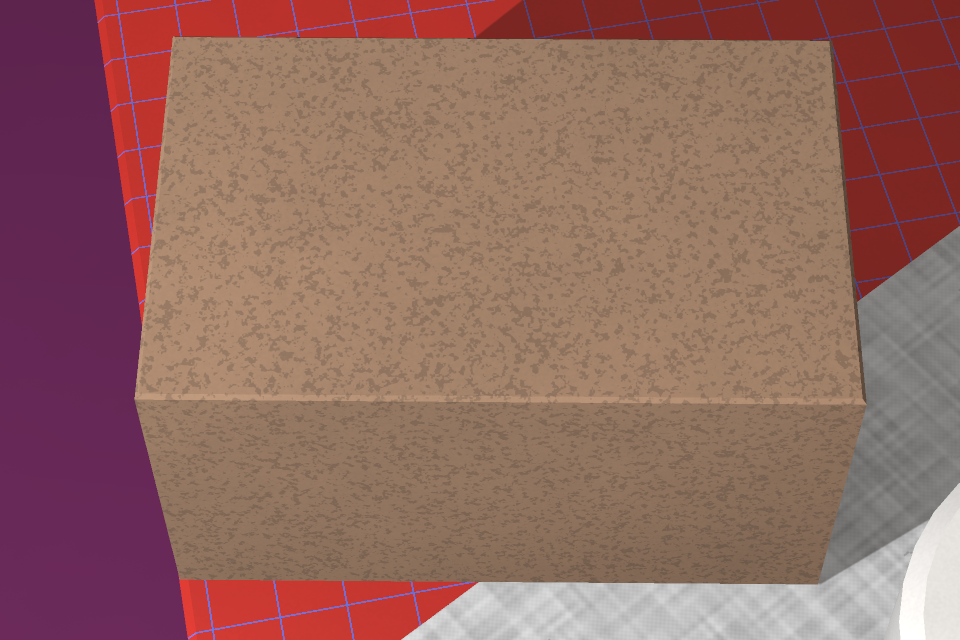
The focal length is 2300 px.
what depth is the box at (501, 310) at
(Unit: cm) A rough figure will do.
43 centimeters.
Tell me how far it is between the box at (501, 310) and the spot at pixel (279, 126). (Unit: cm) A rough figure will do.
6 centimeters.
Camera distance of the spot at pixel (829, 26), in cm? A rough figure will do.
56 centimeters.
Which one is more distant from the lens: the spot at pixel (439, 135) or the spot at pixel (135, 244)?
The spot at pixel (135, 244).
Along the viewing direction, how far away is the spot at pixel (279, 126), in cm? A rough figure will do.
45 centimeters.
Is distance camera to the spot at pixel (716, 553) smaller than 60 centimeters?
Yes.
